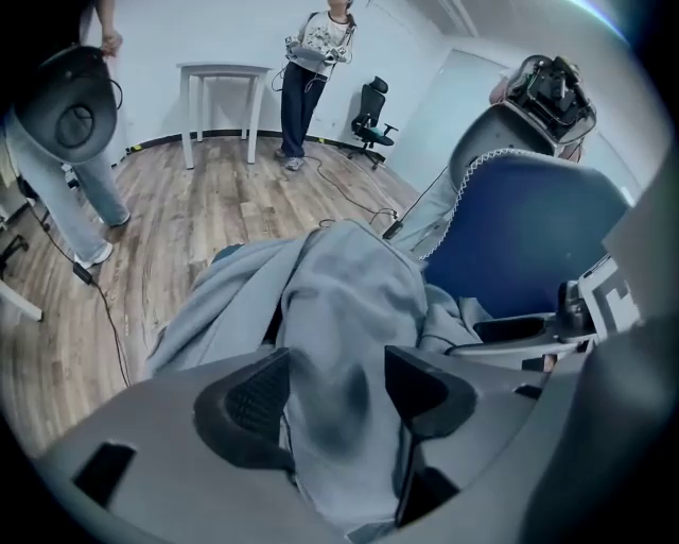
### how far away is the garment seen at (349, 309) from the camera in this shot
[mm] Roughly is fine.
Around 132 millimeters.

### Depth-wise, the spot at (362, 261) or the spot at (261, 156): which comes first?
Should be the spot at (362, 261).

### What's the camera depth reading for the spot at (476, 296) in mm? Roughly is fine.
About 207 millimeters from the camera.

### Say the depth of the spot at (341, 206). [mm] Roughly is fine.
It's roughly 1084 millimeters from the lens.

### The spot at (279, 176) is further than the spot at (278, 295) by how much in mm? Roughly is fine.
913 millimeters, approximately.

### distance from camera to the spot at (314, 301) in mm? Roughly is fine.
The spot at (314, 301) sits about 126 millimeters away.

